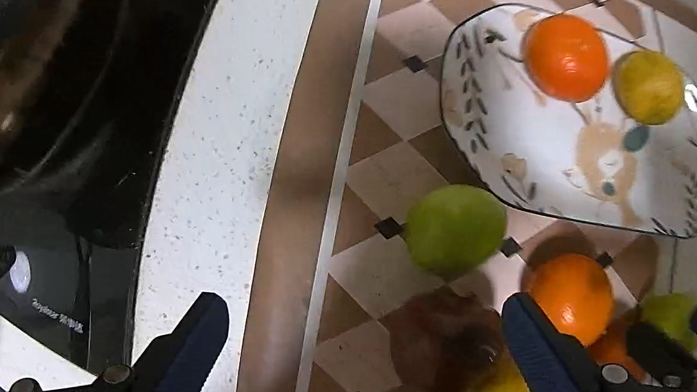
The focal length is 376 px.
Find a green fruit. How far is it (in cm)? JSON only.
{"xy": [456, 227], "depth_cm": 19.3}
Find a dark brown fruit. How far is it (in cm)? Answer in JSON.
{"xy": [447, 341], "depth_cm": 17.2}
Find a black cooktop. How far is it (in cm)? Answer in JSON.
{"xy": [73, 294], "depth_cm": 22.6}
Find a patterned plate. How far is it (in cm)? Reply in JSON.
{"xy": [494, 118], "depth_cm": 24.3}
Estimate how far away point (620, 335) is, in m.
0.190
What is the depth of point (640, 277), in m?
0.231
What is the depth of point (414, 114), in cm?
25.3
